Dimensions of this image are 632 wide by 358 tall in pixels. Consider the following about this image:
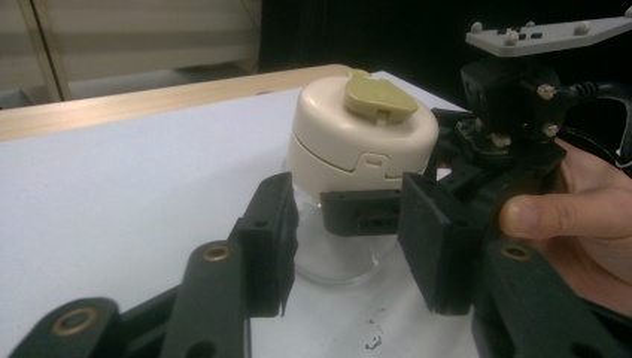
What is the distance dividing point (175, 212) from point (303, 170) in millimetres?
123

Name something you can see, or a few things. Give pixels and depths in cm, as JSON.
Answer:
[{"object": "jar", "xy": [358, 140], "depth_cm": 14.9}]

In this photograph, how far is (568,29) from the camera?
14.8 cm

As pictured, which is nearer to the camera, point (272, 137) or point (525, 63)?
point (525, 63)

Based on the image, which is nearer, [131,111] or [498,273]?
[498,273]

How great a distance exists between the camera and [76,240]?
204 millimetres

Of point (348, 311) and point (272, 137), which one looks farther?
point (272, 137)

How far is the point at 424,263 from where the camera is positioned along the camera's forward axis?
3.30 inches

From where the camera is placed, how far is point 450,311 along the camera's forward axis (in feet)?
0.256

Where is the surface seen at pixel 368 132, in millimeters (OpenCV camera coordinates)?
(24, -22, 149)

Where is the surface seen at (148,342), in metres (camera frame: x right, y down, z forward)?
(-0.032, 0.031, 0.060)

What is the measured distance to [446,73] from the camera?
2.511 feet

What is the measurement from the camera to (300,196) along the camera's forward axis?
0.187 meters

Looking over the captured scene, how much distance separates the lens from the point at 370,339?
0.191 meters

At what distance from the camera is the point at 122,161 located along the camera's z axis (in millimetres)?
271

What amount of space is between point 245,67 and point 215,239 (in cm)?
198.5

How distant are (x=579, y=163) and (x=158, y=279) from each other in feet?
0.826

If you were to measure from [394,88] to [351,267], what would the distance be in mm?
118
